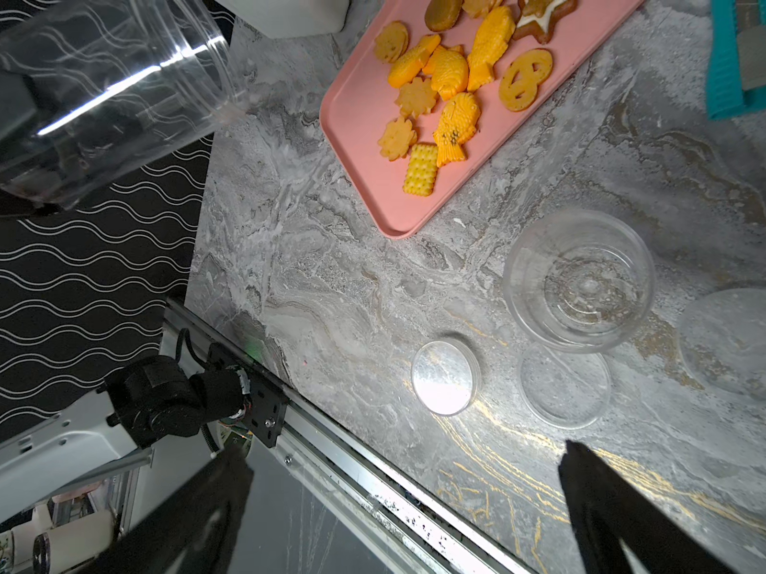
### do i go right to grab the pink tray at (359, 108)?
No

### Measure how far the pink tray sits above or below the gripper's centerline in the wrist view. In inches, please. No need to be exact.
Up: 3 in

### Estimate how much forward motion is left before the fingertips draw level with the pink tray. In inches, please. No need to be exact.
14 in

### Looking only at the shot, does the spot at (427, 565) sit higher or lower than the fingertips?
Lower

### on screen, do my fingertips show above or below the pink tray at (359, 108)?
Below

